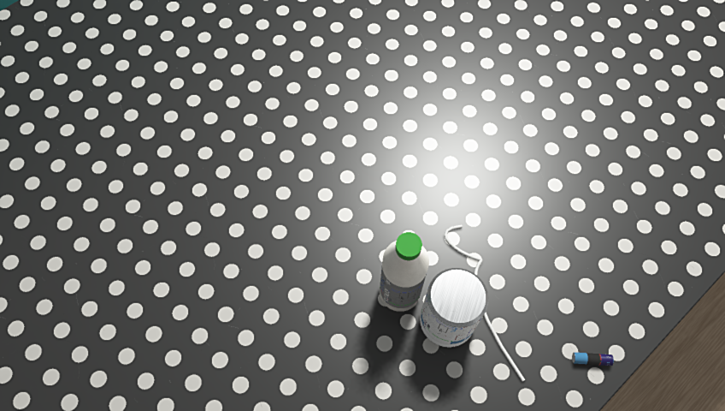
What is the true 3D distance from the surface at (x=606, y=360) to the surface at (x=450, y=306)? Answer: 23.6 cm
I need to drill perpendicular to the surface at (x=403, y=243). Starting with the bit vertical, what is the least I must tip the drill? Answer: 0 deg
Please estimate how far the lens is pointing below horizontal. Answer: 65 deg
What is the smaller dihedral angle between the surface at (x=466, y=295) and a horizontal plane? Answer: 0 deg
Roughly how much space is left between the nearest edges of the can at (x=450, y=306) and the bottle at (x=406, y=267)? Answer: 0.9 cm
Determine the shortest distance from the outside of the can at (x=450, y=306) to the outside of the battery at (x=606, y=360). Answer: 13.1 cm
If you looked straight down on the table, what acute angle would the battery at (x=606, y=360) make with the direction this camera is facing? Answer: 88 deg
